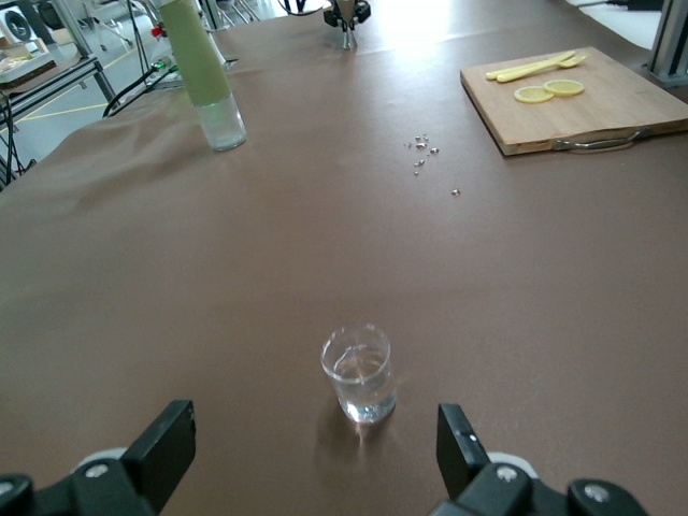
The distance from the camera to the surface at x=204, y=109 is 0.701 meters.
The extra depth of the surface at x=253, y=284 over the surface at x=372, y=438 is 0.152 meters.
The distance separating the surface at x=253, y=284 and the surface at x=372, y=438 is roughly 0.218 meters.
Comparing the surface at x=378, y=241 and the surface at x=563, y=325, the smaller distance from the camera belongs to the surface at x=563, y=325.
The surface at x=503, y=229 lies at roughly 0.441 meters from the camera.
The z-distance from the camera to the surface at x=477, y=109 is 0.672 meters.
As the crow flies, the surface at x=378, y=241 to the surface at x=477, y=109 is 0.353 meters.
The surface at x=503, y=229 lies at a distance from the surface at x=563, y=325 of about 0.135 meters.
